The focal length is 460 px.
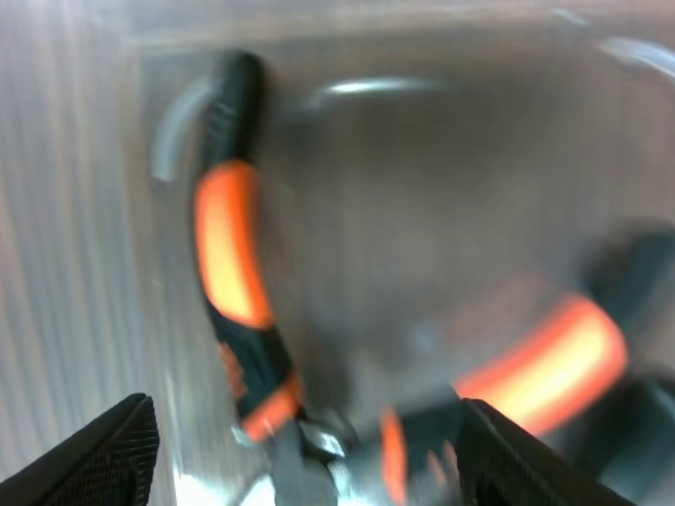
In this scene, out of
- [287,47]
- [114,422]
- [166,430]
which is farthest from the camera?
[166,430]

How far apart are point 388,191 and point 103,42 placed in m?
0.085

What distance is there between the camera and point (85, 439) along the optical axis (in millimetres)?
69

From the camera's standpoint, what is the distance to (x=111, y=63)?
0.384ft

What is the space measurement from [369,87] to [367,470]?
10.4cm

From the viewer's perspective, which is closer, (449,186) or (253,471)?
(449,186)

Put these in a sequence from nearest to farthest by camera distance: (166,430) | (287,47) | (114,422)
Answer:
(114,422)
(287,47)
(166,430)

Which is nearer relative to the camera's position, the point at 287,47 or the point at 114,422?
the point at 114,422

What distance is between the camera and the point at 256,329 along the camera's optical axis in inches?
4.31

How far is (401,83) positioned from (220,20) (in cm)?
4.9

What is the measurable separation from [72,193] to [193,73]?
4.9 cm

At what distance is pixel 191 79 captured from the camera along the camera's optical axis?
0.117m

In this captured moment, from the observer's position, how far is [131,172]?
12.4 cm

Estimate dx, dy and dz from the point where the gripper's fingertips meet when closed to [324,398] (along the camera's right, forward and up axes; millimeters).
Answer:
(3, 43, -9)

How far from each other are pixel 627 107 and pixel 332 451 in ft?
0.382

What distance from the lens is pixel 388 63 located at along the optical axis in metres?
0.115

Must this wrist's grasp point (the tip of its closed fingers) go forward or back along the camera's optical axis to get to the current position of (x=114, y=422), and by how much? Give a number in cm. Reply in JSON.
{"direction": "back", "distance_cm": 1.9}

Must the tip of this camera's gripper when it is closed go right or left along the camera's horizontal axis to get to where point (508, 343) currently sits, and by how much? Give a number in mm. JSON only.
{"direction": "right", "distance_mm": 55}

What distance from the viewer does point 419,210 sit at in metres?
0.123

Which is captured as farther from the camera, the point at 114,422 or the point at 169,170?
the point at 169,170

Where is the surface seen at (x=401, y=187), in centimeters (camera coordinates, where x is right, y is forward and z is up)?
(1.7, 12.2, 1.7)

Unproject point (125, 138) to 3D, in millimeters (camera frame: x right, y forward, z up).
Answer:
(-58, 121, 32)

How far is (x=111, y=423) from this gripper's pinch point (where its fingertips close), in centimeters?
3.8

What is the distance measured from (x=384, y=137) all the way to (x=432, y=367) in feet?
0.218

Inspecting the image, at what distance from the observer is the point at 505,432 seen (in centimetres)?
7.8

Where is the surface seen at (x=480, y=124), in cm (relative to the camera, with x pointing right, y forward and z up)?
(3.6, 11.8, 3.3)

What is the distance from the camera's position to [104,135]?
0.121 metres
